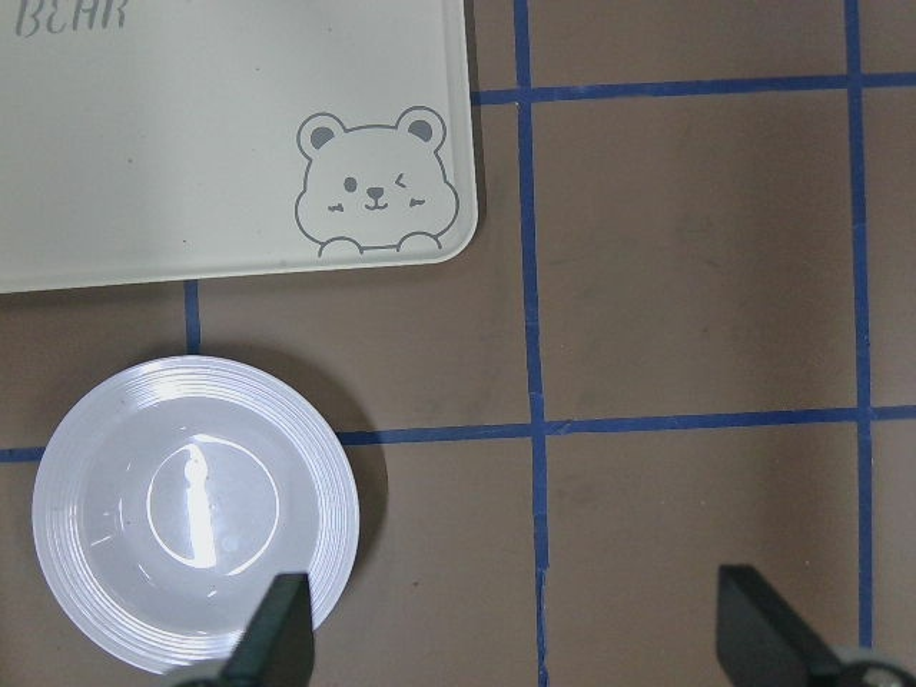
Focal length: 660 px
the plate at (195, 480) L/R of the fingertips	left
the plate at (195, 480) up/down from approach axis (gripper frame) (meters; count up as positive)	-0.07
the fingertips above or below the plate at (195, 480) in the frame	below
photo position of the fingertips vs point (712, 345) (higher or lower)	lower
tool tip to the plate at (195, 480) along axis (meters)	0.31
